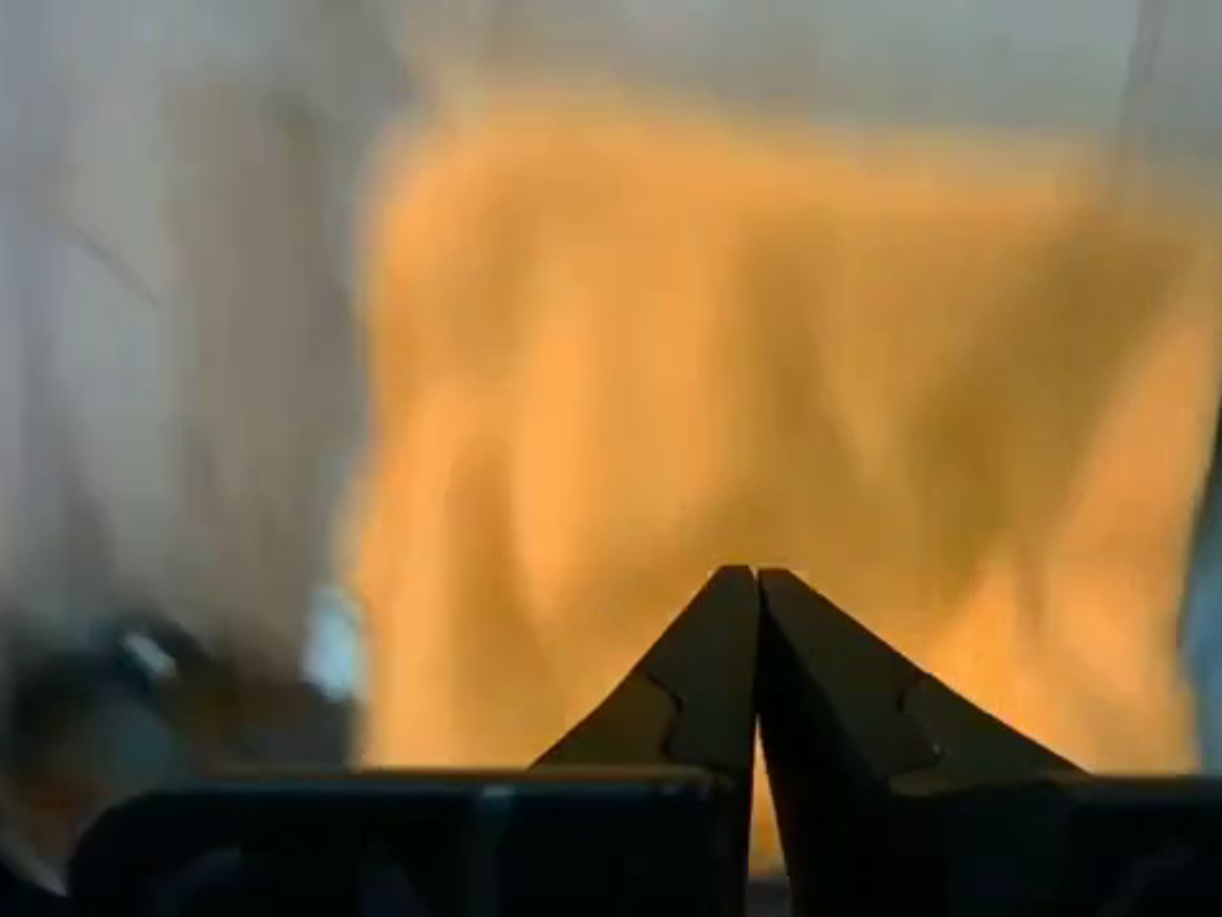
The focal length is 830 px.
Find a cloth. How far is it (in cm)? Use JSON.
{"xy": [775, 345], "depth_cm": 22.6}
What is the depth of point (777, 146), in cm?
21.8
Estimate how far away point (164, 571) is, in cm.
24.4
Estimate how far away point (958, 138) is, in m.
0.216
